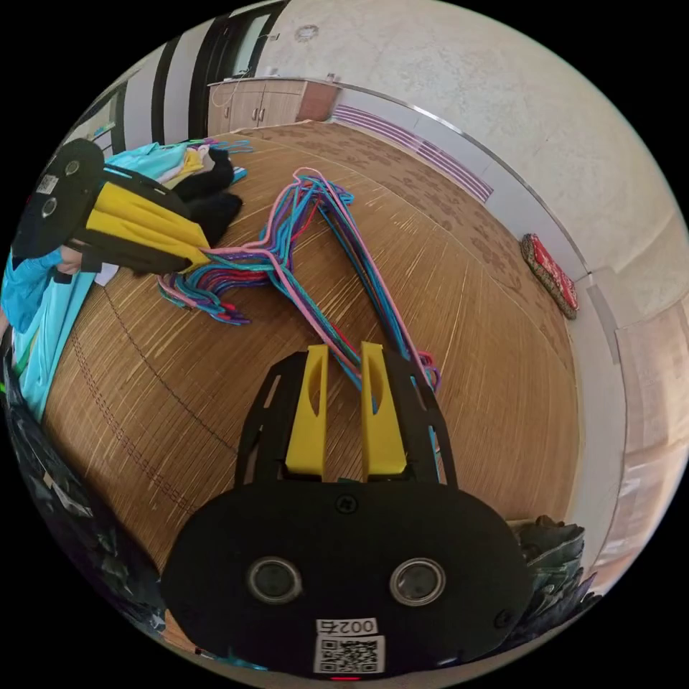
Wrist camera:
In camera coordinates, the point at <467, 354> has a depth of 40.1 cm.
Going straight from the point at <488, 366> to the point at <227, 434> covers 53.8 cm.
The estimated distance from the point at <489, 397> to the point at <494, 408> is 3.4 cm.
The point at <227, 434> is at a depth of 21.0 cm.
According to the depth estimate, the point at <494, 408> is 37.4 cm from the camera.
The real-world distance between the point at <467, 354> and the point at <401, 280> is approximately 22.2 cm.
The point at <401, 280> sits 41.4 cm from the camera.
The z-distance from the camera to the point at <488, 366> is 41.6 cm.
